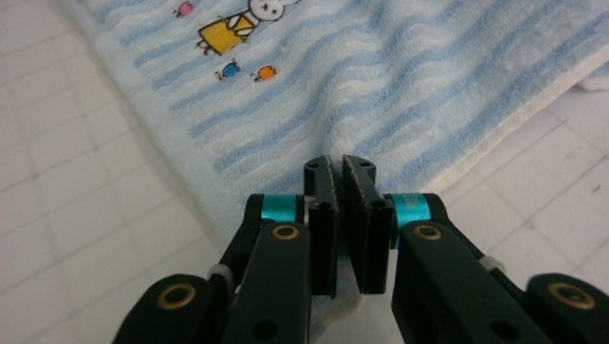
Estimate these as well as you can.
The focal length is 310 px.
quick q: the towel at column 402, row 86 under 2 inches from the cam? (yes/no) No.
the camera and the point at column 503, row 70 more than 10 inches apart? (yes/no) No.
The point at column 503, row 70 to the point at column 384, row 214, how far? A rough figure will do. 4 inches.
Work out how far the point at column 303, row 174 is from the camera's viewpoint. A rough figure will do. 4 inches.
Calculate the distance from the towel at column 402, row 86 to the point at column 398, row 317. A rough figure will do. 4 inches.
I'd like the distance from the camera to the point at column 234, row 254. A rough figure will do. 3 inches.
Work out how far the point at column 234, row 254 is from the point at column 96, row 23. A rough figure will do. 6 inches.
